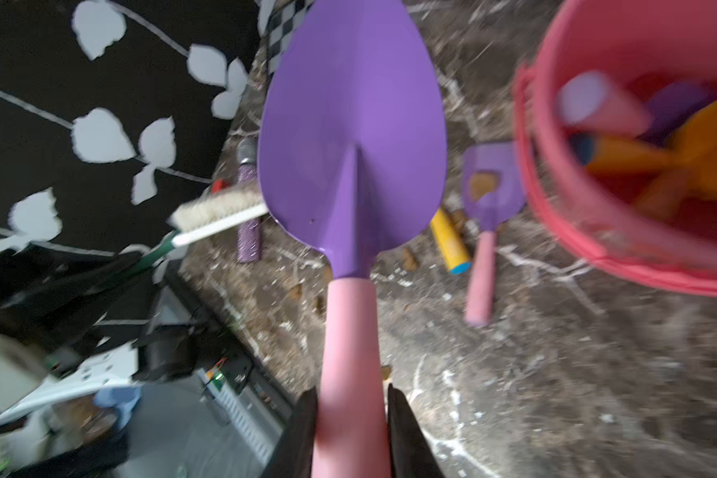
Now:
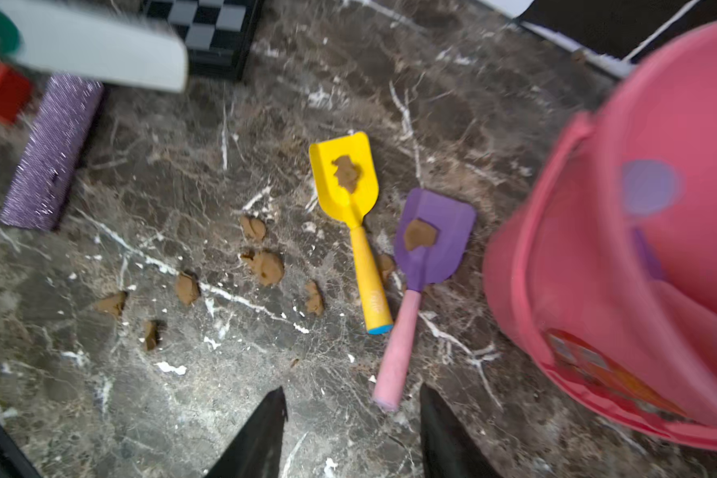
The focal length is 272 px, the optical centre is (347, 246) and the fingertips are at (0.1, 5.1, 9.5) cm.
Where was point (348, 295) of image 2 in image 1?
[434, 251]
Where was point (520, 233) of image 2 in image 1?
[521, 160]
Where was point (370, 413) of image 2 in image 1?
[472, 334]
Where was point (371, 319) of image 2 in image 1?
[450, 262]
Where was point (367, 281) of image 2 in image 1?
[442, 234]
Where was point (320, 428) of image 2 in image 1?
[434, 350]
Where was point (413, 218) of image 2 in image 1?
[472, 173]
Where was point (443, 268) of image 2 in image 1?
[513, 205]
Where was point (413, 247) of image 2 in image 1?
[479, 196]
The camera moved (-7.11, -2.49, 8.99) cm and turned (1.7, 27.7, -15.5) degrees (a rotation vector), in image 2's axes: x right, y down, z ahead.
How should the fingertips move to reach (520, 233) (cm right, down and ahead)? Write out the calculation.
Match in image 1: (521, 160)
Lens distortion: small
With the camera's turn undone = (521, 160) rotated by (-1.7, -27.7, 15.5) degrees = (383, 207)
Shift in x = 383 - 520 = -137 px
Pixels from centre = 383 - 347 = 36 px
Depth = (focal length * move right - pixels from centre * move ahead) / shift = (272 * (-7.11) - 36 * 8.99) / (-137) = (-1933.92 - 323.64) / (-137) = -2257.56 / (-137) = 16.5 cm
Right of the camera = (x - centre x) * depth / focal length = (520 - 347) * 16.5 / 272 = 10.5 cm
Down from the camera = (y - centre y) * depth / focal length = (233 - 246) * 16.5 / 272 = -0.8 cm
Offset = (right, down, depth) - fingertips = (10.5, -0.8, 16.5) - (0.1, 5.1, 9.5) = (10.4, -5.9, 7.0) cm
Between the fingers? no
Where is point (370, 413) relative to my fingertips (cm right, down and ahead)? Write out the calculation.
Match in image 1: (472, 334)
Lens distortion: small, but non-square pixels can throw off triangulation
Depth ≈ 26.1 cm
Right of the camera ≈ 2.2 cm
Down from the camera ≈ 14.9 cm
Offset = (right, down, depth) - fingertips = (2.2, 14.9, 26.1) - (0.1, 5.1, 9.5) = (2.1, 9.8, 16.6) cm
Between the fingers? no
